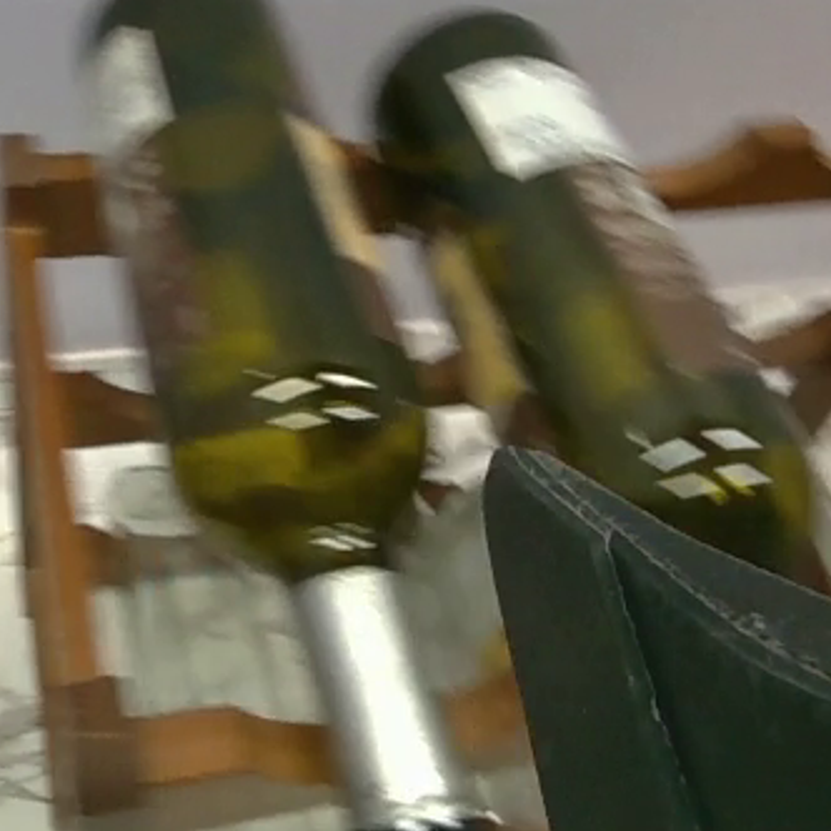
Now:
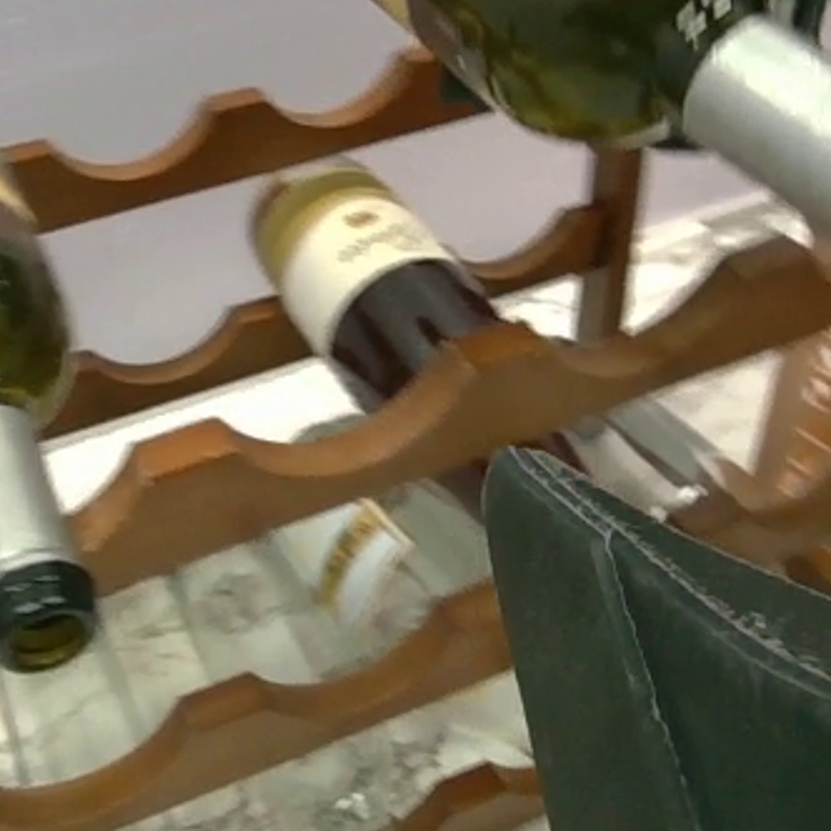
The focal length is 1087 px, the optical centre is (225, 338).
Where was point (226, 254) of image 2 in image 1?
hidden
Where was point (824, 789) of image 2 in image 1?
on the gripper
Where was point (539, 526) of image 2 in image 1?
on the gripper
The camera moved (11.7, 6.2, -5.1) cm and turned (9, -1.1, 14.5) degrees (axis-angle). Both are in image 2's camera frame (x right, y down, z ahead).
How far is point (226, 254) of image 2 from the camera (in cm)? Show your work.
Match in image 1: hidden, so can't triangulate
Estimated depth ≈ 72.0 cm
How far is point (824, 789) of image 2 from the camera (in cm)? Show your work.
Match in image 1: it moves with the camera, so can't triangulate
Estimated depth ≈ 6.9 cm
